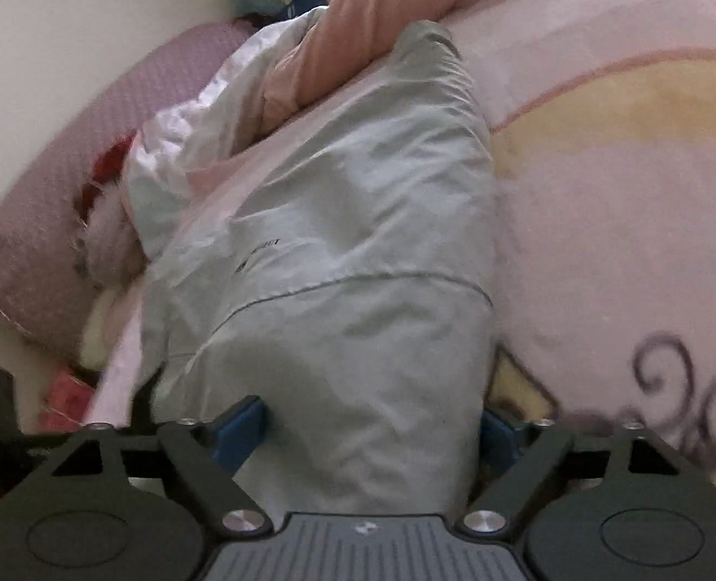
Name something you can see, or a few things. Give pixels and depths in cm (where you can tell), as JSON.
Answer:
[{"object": "printed sheet", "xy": [638, 213], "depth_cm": 14.8}, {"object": "purple pillow", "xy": [61, 185], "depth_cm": 106.4}, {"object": "jacket", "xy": [352, 268]}]

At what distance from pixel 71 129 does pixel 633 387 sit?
67.67 inches

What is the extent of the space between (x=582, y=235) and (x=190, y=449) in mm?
172

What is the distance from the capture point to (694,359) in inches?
4.05

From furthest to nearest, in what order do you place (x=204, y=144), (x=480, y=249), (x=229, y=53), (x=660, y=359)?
(x=229, y=53)
(x=204, y=144)
(x=480, y=249)
(x=660, y=359)

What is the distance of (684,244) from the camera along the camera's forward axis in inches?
4.94

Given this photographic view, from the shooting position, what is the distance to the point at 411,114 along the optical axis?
0.238 meters

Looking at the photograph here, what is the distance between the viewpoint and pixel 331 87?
74.1 centimetres

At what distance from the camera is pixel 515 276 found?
0.574ft

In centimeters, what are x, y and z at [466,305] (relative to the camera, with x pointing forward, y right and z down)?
(14.3, 3.9, 0.5)

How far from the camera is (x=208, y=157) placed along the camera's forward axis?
0.857 metres

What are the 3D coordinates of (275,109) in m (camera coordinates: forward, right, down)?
(0.805, -0.179, -0.390)

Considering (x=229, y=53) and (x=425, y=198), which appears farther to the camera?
(x=229, y=53)

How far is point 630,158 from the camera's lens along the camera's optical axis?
6.50 inches

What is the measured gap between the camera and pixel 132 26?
152.4 cm

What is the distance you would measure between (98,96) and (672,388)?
1.894m

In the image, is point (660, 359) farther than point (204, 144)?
No

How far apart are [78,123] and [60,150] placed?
0.163 meters
